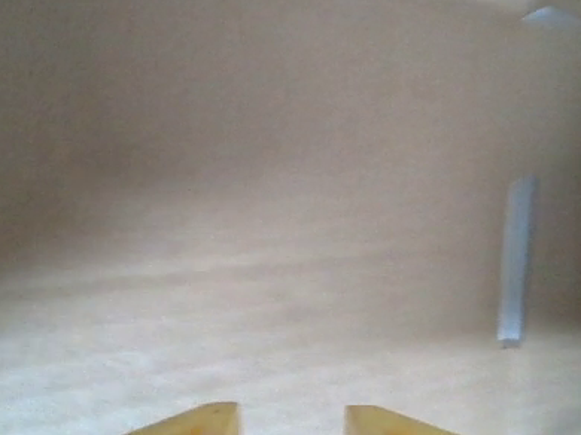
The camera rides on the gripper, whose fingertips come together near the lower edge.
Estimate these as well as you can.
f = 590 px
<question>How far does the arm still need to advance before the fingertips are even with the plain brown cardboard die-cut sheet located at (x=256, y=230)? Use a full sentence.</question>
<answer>The forward distance from the fingertips along the approach axis to the plain brown cardboard die-cut sheet located at (x=256, y=230) is 2.3 inches.</answer>
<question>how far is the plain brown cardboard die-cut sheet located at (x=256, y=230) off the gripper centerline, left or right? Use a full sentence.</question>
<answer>The off-center distance of the plain brown cardboard die-cut sheet located at (x=256, y=230) from the gripper centerline is 0.3 inches left.</answer>
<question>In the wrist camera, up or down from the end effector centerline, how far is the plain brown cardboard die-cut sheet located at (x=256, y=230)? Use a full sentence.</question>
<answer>In the wrist camera image, the vertical offset of the plain brown cardboard die-cut sheet located at (x=256, y=230) from the gripper's pointing line is 0.2 inches up.</answer>
